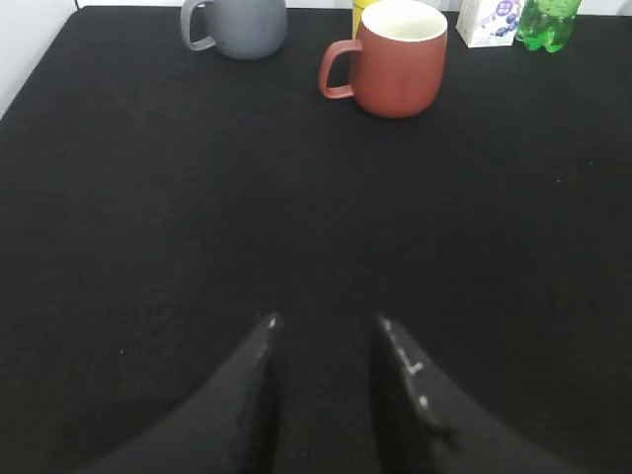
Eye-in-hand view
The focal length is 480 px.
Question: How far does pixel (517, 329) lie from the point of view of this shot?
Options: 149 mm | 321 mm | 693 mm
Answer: 321 mm

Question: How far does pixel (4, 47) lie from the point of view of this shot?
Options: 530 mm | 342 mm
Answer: 530 mm

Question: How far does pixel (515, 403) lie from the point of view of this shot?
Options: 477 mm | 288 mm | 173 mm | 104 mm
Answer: 288 mm

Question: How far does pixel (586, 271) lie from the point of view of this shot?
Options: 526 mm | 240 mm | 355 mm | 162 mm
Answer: 355 mm

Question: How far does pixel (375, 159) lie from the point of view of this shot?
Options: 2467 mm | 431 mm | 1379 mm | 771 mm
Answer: 431 mm

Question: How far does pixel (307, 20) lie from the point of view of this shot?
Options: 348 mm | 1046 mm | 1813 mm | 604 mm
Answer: 604 mm

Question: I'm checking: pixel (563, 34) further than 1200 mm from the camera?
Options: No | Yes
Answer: No

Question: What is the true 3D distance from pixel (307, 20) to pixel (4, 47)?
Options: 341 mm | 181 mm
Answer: 341 mm

